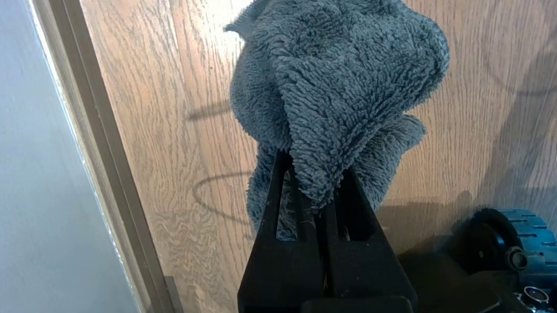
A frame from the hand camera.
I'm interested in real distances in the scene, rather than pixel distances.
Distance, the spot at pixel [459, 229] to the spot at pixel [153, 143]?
Roughly 53.5 cm

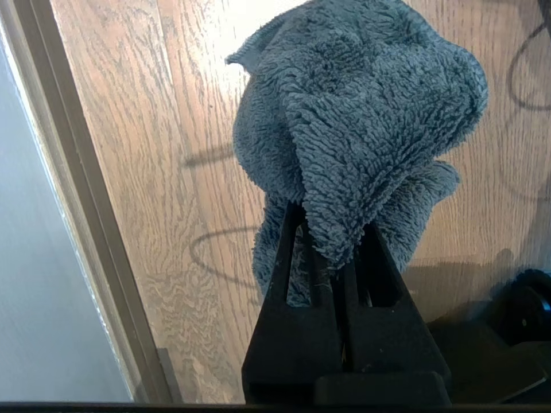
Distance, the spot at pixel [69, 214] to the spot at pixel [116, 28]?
Roughly 21.9 cm

